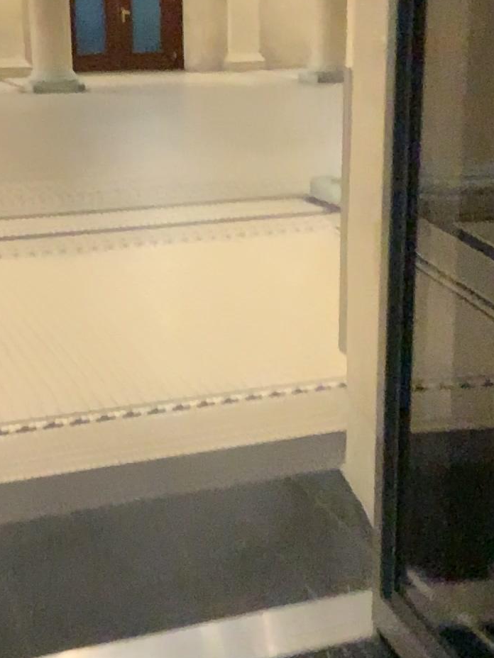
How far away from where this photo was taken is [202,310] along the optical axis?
15.0ft

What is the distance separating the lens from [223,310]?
4.58 meters

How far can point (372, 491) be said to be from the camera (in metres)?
2.55

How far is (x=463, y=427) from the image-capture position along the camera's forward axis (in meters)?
2.02

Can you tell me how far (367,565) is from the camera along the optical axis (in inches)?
98.2

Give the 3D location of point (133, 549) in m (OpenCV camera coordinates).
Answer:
(-0.26, 0.51, 2.60)

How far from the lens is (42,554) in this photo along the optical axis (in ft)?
8.44

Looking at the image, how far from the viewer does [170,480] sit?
3028 mm

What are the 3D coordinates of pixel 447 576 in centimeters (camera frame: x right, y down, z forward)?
(38, 46, 215)

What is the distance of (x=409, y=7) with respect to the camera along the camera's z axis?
75.7 inches

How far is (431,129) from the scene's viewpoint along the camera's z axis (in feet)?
6.36
